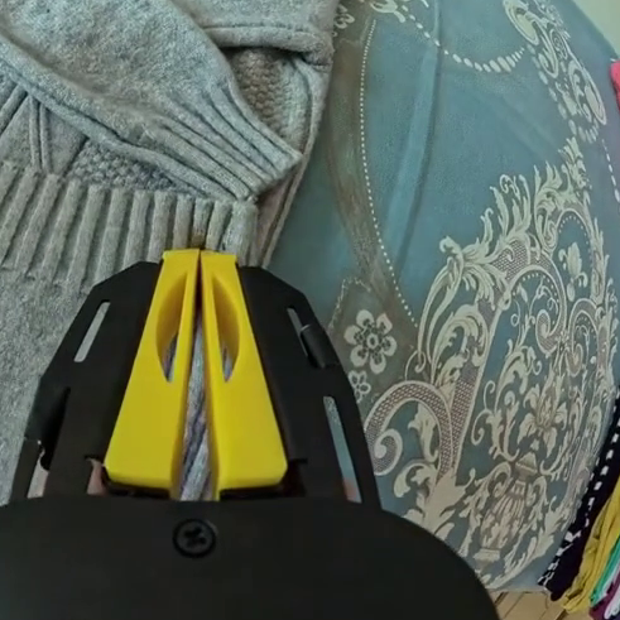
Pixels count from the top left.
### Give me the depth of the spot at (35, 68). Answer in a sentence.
From the look of it, the spot at (35, 68) is 5.0 inches from the camera.

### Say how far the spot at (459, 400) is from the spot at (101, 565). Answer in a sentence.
As the crow flies, the spot at (459, 400) to the spot at (101, 565) is 10.3 inches.

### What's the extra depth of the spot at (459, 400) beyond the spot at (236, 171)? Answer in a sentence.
Measured from the camera, the spot at (459, 400) sits behind the spot at (236, 171) by 3.5 inches.

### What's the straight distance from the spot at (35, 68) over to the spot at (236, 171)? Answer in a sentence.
Between the spot at (35, 68) and the spot at (236, 171), the distance is 5.4 inches.

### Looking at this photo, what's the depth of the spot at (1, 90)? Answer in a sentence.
The camera sees the spot at (1, 90) at a depth of 5.2 inches.

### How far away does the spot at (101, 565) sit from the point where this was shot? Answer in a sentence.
From the look of it, the spot at (101, 565) is 1.5 inches from the camera.

